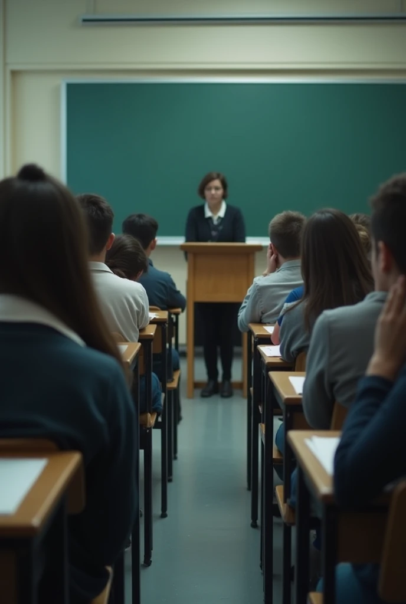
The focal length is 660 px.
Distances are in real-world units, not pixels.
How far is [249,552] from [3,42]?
17.9 feet

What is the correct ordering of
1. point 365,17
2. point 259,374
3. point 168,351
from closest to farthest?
point 259,374, point 168,351, point 365,17

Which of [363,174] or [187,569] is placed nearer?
[187,569]

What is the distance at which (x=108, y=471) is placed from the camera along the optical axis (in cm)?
120

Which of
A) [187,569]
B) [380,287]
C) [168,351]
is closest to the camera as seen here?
[380,287]

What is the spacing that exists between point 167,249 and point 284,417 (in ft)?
16.1

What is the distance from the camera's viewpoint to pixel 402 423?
3.23 feet

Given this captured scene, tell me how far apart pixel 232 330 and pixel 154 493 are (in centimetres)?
220

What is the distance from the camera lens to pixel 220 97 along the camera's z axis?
6.27m

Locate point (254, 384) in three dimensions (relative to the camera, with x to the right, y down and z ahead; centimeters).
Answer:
(22, 36, 286)

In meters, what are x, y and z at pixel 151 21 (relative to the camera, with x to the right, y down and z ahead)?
(-0.48, -2.61, 6.14)

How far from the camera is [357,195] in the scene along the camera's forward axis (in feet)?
21.0

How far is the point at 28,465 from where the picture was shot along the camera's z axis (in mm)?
1038

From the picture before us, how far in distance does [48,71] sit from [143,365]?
4.59 m

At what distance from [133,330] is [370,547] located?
1.53m

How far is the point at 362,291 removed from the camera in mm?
2033

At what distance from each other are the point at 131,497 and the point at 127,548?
147 cm

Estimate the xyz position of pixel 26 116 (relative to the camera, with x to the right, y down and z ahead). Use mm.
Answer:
(-1712, -1803, 6414)

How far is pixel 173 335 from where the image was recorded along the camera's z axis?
4555mm

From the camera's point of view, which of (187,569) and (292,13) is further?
(292,13)

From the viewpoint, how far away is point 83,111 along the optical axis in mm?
6305

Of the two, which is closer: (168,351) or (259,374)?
(259,374)

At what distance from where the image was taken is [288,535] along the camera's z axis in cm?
193
